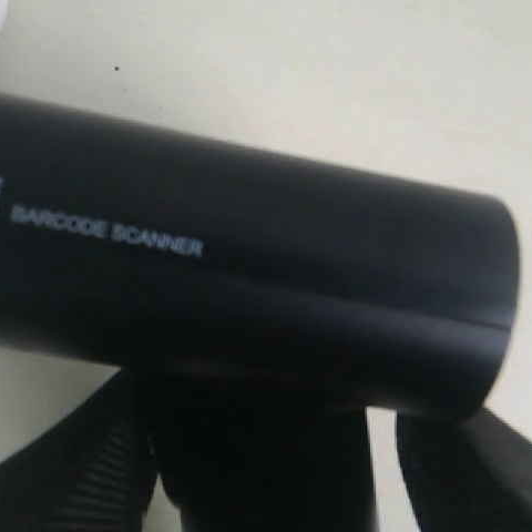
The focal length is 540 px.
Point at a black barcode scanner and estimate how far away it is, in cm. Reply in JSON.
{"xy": [92, 237], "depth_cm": 7.3}
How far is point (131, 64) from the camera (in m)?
0.193
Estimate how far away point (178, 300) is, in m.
0.075
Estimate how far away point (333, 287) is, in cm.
7.6
